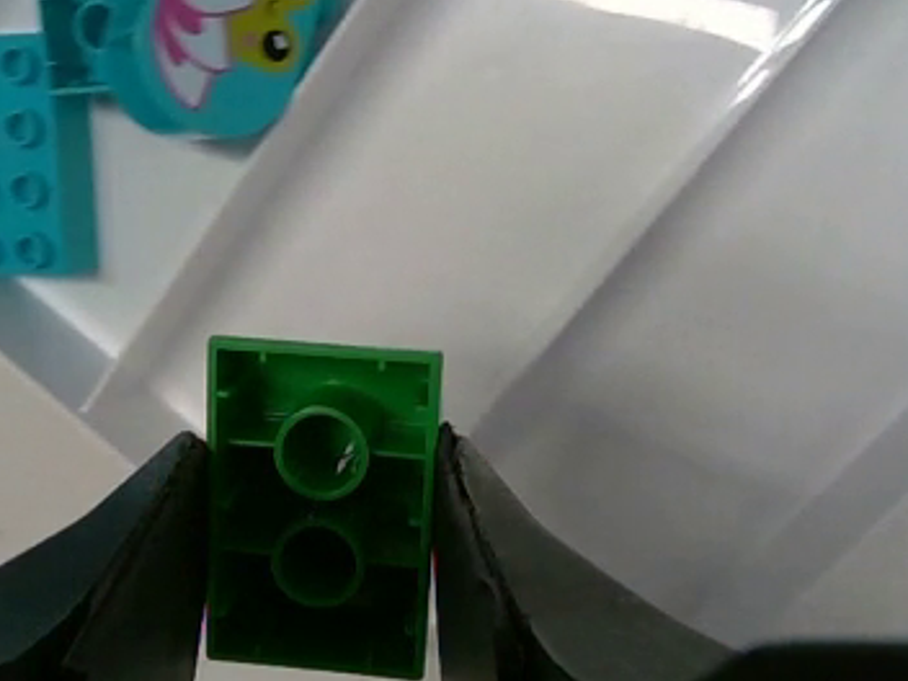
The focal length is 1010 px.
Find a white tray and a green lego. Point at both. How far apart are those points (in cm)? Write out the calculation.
White tray: at (746, 122), depth ≈ 23.8 cm
Green lego: at (323, 432), depth ≈ 14.0 cm
Gap across the image ≈ 11.6 cm
Depth gap = 23.8 - 14.0 = 9.8 cm
Straight-line distance = sqrt(gap across the image^2 + depth gap^2) = sqrt(11.6^2 + 9.8^2) = 15.2 cm
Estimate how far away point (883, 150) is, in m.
0.232
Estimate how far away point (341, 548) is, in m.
0.141
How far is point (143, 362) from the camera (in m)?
0.286
